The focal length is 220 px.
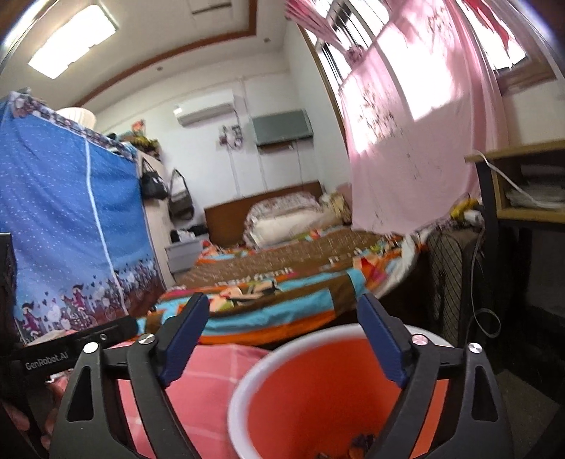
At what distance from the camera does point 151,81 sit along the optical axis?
225.0 cm

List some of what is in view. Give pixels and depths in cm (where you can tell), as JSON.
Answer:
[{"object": "bin", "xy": [247, 381], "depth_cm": 23.4}, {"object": "blue fabric wardrobe", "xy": [67, 226]}, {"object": "wooden desk", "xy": [519, 180]}, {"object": "pink curtain", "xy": [410, 134], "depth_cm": 93.1}, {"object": "dark fan grille", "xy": [448, 282], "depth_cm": 50.6}]

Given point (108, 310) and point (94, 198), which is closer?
point (108, 310)

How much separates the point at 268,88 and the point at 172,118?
1390mm

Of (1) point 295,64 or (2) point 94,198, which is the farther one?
(1) point 295,64

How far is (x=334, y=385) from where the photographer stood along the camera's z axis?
29.0 centimetres

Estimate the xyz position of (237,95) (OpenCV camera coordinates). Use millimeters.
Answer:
(-575, -1898, 2469)

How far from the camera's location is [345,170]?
1919 mm

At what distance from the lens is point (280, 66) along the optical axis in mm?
2481

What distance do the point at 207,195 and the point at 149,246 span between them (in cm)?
109.9

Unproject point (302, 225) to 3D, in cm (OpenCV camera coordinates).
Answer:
(20.9, -9.3, 201.2)

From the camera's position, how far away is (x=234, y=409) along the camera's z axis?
7.19 inches

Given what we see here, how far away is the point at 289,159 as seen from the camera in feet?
8.549

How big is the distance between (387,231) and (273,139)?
1.829m

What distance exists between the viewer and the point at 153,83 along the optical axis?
2.317m

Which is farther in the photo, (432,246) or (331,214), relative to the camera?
(331,214)

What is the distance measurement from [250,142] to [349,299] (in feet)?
8.041

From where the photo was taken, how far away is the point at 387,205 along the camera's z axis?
130.7cm
